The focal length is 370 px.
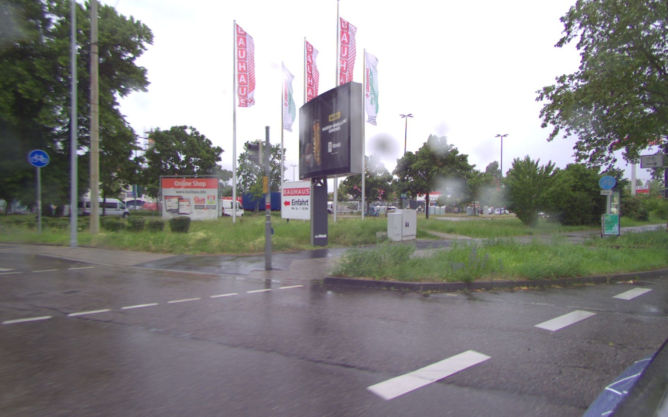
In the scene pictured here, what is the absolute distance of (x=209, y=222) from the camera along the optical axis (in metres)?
18.4

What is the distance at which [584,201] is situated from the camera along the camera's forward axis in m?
28.3

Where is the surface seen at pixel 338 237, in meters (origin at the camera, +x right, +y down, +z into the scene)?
(0.17, 1.14, 14.71)

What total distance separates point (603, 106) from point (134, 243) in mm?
21980

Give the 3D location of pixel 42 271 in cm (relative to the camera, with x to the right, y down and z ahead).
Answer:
(-685, 141, 838)

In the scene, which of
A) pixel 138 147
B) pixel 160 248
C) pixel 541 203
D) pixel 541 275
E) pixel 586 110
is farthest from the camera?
pixel 138 147

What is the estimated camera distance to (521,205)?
1040 inches

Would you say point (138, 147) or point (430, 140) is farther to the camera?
point (138, 147)

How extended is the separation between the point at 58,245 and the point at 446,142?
1027 inches

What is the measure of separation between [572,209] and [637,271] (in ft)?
75.4

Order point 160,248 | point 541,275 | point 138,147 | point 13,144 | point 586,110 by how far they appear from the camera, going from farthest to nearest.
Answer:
point 138,147 > point 13,144 > point 586,110 > point 160,248 > point 541,275

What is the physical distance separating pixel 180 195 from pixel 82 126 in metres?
16.4

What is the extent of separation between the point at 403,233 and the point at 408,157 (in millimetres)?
15754

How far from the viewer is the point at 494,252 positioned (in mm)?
8772

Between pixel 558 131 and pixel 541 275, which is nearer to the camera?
pixel 541 275

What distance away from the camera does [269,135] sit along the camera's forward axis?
9.15 metres

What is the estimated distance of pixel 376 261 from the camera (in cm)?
809

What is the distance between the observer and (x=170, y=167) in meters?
31.2

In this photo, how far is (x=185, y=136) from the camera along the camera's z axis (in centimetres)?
3285

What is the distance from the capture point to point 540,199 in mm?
24687

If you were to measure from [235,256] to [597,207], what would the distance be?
31436 millimetres

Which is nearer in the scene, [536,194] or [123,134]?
[536,194]

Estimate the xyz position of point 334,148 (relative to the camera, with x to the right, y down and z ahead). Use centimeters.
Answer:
(3, -195, 1235)
